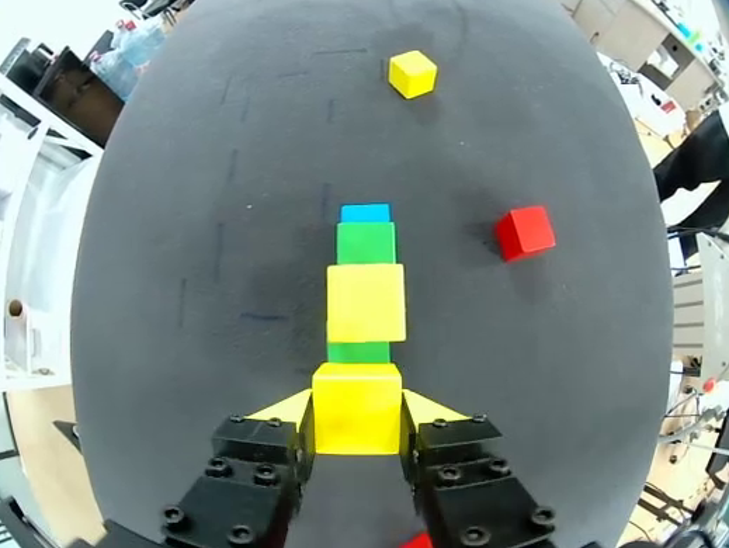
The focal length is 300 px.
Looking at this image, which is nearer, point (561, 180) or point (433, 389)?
point (433, 389)

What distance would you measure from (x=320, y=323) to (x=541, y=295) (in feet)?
0.556

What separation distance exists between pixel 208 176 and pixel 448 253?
0.696ft

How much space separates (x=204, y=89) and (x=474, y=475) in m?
0.381

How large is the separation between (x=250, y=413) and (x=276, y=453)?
0.148 meters

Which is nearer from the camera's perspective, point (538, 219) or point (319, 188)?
point (538, 219)

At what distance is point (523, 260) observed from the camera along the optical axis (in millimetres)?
206

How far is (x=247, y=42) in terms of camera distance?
25.9cm

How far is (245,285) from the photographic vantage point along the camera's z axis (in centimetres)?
20.9

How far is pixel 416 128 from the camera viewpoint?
227 millimetres

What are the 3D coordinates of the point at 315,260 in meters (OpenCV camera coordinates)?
(-0.035, -0.010, 0.211)

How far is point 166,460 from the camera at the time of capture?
7.26 inches

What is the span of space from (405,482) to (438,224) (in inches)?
7.75

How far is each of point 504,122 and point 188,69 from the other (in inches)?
14.58

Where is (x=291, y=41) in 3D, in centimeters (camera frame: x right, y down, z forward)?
(-8.1, -26.8, 25.5)

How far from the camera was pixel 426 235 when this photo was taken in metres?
0.211

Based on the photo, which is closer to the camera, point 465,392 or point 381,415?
point 381,415

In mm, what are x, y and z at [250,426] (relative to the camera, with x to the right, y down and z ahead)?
(-36, 48, 79)

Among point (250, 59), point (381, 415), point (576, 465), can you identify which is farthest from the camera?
point (250, 59)

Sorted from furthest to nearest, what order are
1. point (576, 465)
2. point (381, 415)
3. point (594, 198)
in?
point (594, 198) → point (576, 465) → point (381, 415)

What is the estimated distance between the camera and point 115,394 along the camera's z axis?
0.638 ft

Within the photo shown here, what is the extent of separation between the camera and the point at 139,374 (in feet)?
0.650

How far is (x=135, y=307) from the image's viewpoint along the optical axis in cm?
20.8
